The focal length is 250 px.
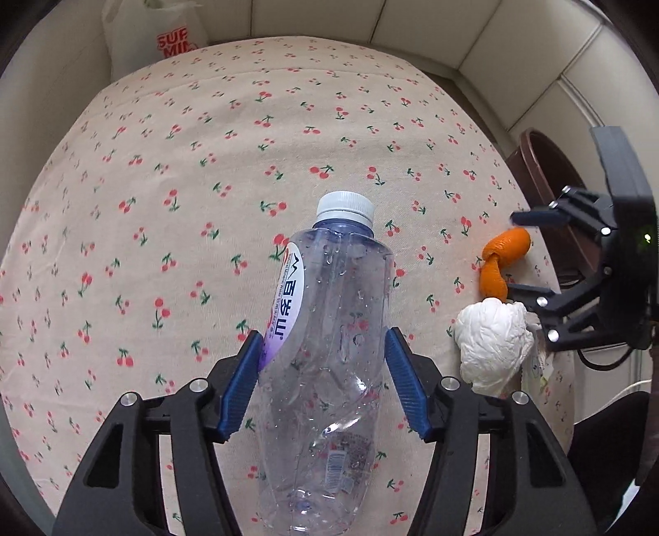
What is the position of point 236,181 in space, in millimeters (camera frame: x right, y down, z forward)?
(-65, -68, 172)

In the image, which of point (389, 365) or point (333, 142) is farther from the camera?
point (333, 142)

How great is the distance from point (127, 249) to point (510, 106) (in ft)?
3.321

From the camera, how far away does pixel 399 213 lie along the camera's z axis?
0.614 ft

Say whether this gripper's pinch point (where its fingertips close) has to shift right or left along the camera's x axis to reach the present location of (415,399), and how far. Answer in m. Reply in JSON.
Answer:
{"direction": "right", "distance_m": 0.032}

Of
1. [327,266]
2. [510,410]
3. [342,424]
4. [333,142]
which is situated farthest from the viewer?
[333,142]

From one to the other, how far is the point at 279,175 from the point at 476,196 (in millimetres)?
188

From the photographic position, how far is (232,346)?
14.1cm

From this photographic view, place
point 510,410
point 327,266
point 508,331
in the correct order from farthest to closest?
point 508,331
point 327,266
point 510,410

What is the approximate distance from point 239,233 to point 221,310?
0.052m

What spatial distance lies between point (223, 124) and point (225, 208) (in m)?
0.093

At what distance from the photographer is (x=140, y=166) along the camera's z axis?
162 mm

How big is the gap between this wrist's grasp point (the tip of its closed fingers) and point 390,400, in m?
0.066

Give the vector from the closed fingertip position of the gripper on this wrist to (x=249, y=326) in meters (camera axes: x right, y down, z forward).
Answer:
(-0.045, -0.003, 0.016)

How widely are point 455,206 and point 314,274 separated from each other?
0.163 meters

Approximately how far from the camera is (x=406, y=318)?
0.164 metres

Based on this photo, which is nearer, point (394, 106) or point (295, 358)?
point (295, 358)

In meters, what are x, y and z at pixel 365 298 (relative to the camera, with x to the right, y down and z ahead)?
(0.018, 0.011, 0.111)

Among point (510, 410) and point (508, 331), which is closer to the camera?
point (510, 410)

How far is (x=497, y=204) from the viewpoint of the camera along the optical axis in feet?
0.710

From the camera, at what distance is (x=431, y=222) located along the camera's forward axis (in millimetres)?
190

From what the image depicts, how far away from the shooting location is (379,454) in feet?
0.440

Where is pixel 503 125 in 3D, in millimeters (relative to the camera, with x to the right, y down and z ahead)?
(618, -509, 600)

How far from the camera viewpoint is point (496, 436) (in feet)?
0.191

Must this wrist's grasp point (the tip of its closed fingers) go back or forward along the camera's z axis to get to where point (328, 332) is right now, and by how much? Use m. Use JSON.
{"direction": "back", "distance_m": 0.028}

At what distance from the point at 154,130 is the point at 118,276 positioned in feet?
0.476

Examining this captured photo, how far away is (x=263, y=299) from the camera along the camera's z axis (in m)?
0.152
